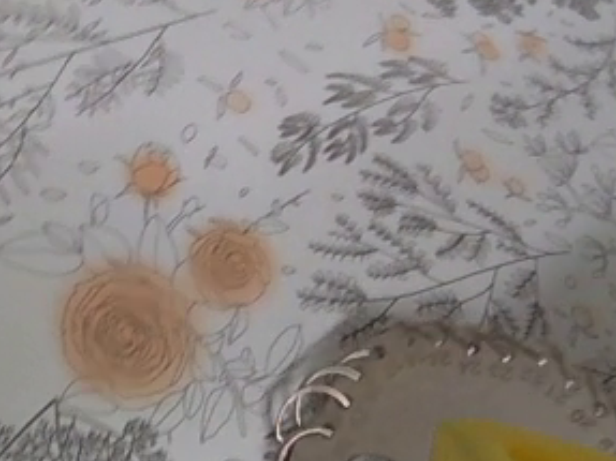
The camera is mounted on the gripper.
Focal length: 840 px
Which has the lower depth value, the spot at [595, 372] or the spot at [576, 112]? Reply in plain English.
Between the spot at [595, 372] and the spot at [576, 112], the one closer to the camera is the spot at [595, 372].
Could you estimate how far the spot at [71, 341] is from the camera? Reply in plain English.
The camera's distance to the spot at [71, 341] comes out to 23.0 centimetres.
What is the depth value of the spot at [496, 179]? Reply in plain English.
The spot at [496, 179] lies at roughly 34.0 centimetres from the camera.
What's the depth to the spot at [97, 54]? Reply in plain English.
The picture puts the spot at [97, 54] at a depth of 27.8 centimetres.
